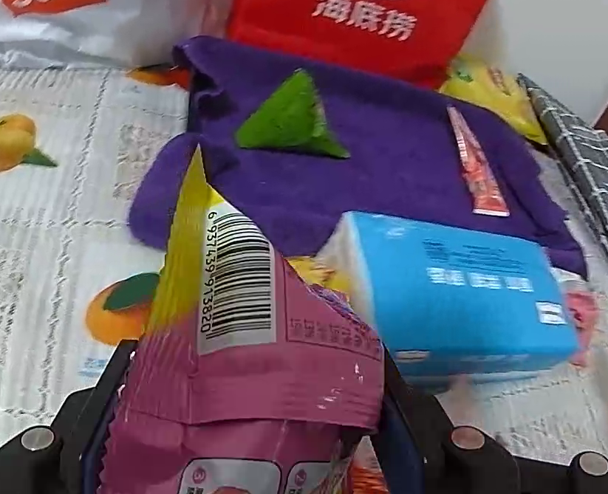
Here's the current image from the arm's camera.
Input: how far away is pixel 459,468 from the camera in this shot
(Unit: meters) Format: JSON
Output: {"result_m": 0.072}
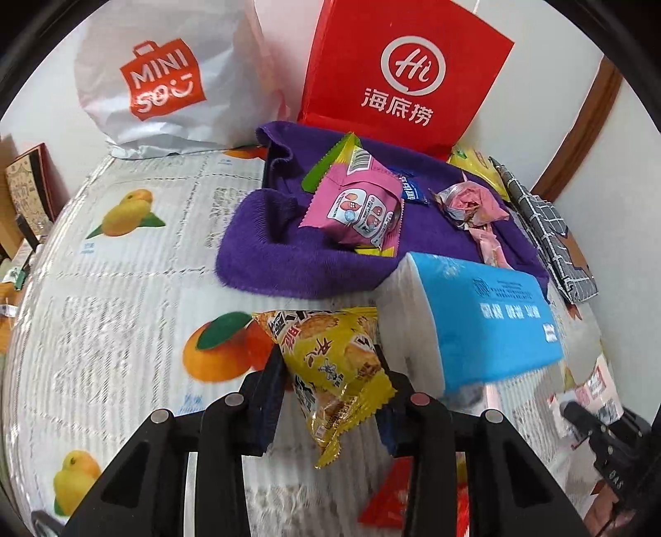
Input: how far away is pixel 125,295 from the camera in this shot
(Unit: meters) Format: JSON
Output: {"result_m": 0.141}
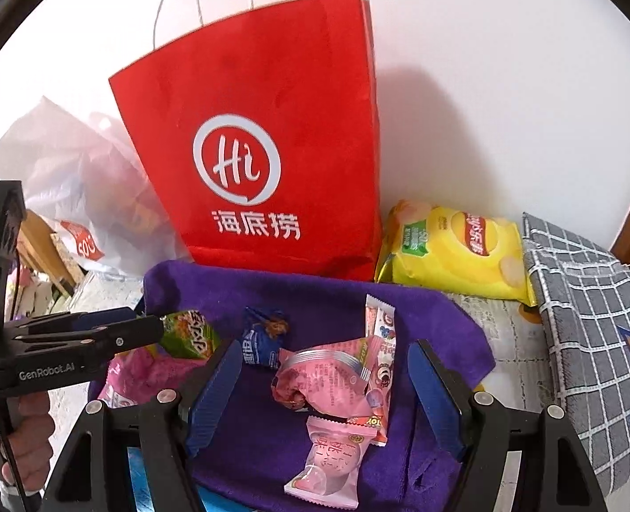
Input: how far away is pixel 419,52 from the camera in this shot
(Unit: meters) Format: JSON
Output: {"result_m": 0.209}
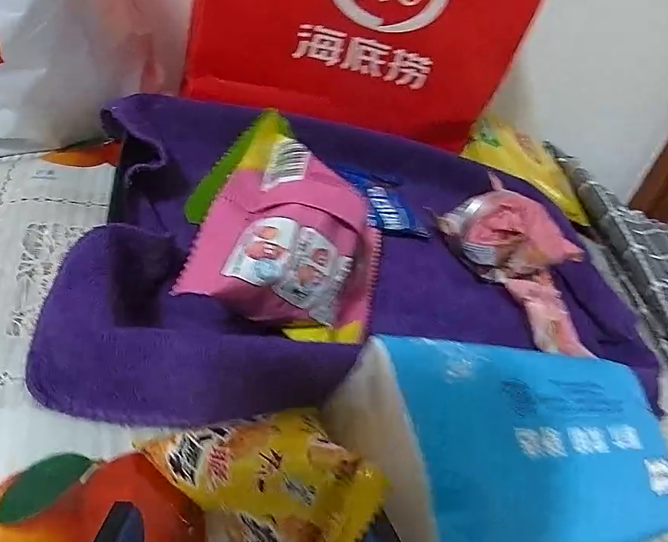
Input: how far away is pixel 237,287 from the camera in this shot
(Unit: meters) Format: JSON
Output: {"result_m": 0.150}
